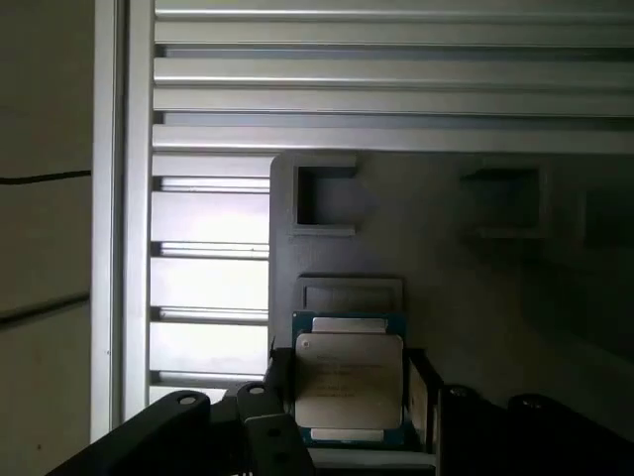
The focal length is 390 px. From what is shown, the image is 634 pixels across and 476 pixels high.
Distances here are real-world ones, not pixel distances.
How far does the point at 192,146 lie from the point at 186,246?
0.199 ft

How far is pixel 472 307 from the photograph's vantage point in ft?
0.738

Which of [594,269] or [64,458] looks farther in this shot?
[64,458]

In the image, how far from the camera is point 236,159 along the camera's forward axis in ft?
0.769

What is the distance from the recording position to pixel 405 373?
153 millimetres

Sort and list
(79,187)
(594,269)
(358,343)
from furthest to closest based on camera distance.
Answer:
(79,187) > (594,269) > (358,343)

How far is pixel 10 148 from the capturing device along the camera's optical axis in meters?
1.088

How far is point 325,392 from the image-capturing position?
0.153m

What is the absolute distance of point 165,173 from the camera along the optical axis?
23.7cm

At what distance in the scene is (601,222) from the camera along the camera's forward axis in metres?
0.221

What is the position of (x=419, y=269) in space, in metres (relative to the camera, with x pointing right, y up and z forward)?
(0.058, -0.015, 0.225)

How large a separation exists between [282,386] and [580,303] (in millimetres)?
190

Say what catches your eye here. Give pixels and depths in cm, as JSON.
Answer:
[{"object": "grey tray", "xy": [466, 288], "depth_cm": 22.5}, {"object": "cpu", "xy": [349, 382], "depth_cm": 15.3}]

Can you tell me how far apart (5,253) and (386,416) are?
1316 millimetres

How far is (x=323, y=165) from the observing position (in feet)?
0.626

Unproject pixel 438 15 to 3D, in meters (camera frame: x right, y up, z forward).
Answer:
(0.071, 0.133, 0.227)

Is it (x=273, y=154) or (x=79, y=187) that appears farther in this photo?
(x=79, y=187)

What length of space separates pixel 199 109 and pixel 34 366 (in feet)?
4.034
